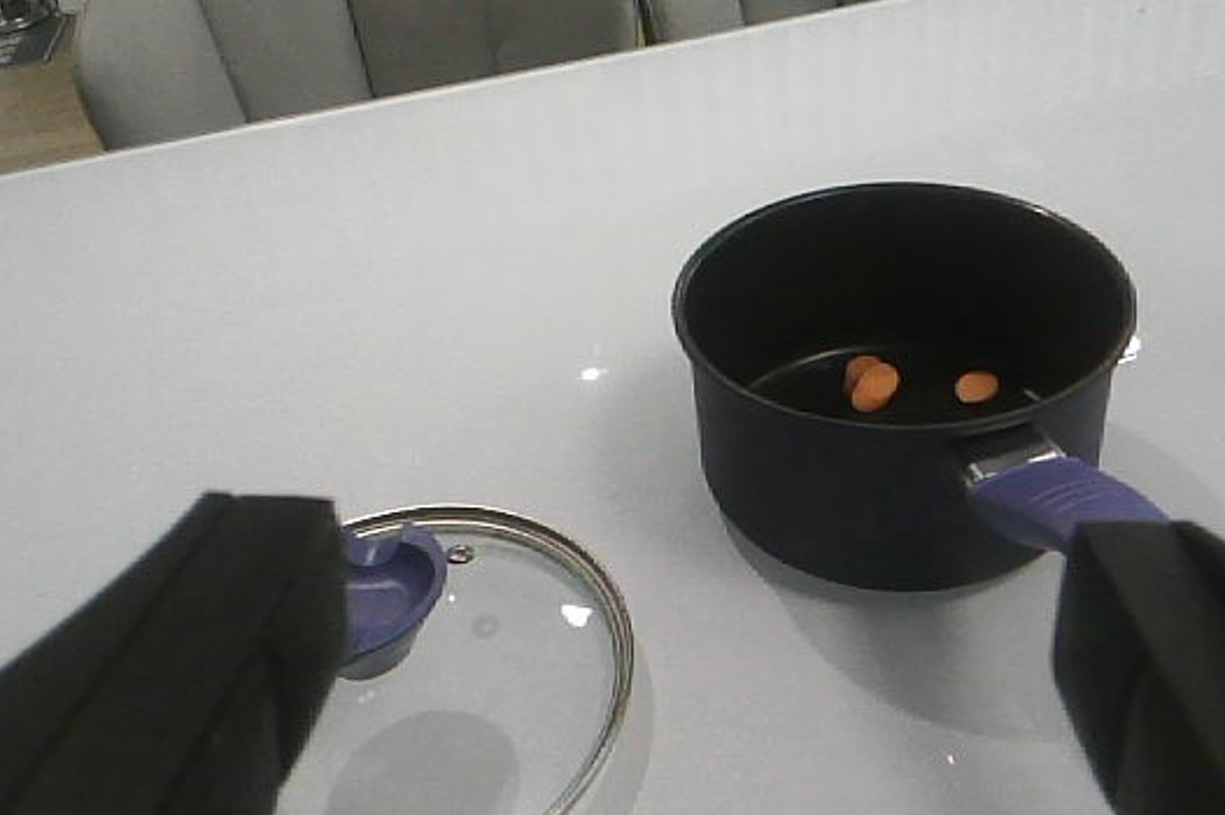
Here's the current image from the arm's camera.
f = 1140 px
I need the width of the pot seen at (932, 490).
14.8 centimetres

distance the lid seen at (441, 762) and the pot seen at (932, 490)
18.5 centimetres

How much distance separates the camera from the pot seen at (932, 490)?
37.5 centimetres

